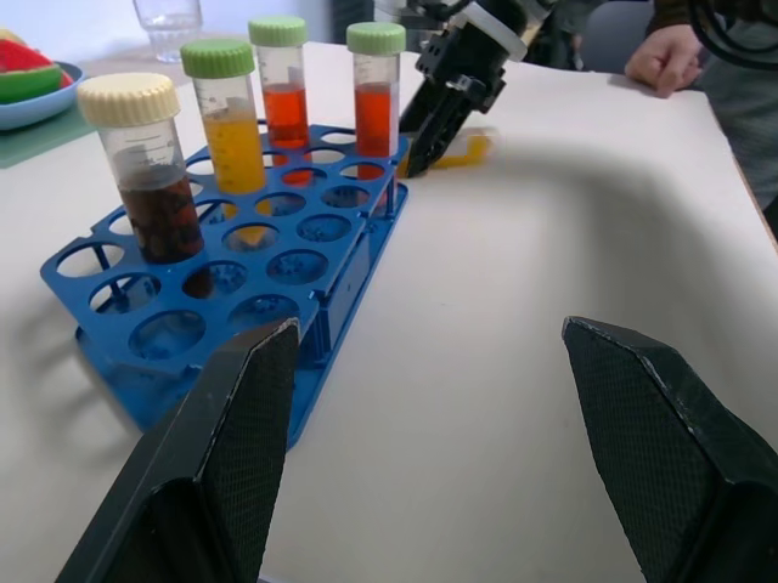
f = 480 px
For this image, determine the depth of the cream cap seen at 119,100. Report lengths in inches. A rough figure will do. About 7 in
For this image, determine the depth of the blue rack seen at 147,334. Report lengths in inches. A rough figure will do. About 8 in
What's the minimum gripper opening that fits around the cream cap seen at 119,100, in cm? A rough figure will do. About 4 cm
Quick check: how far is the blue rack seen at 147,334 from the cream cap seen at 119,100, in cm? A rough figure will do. About 9 cm
